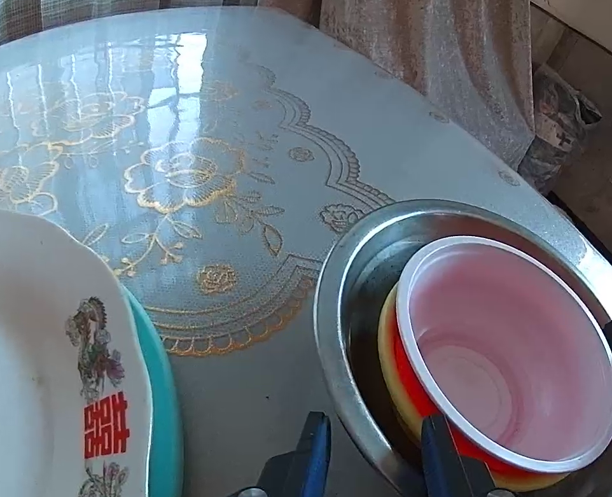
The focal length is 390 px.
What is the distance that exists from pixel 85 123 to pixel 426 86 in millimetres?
871

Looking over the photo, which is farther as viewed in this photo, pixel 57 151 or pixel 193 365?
pixel 57 151

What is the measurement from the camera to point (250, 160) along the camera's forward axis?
29.0cm

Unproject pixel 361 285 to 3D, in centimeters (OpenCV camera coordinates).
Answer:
(2.1, 1.4, 14.5)

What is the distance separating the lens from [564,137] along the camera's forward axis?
1620 millimetres

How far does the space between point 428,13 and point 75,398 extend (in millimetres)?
1020

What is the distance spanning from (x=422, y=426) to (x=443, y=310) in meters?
0.07

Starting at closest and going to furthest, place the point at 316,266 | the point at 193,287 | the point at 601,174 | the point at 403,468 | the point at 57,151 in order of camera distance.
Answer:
the point at 403,468, the point at 193,287, the point at 316,266, the point at 57,151, the point at 601,174

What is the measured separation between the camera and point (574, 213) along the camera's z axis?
1773mm

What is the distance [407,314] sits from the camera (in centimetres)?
12.2

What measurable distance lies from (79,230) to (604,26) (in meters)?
2.30

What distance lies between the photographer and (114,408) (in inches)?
4.28

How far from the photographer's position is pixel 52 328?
0.433 ft

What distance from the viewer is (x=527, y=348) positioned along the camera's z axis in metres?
0.16

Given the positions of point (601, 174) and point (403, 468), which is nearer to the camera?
point (403, 468)

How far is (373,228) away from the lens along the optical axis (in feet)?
0.52

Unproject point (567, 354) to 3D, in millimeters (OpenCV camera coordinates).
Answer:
(119, 45, 145)
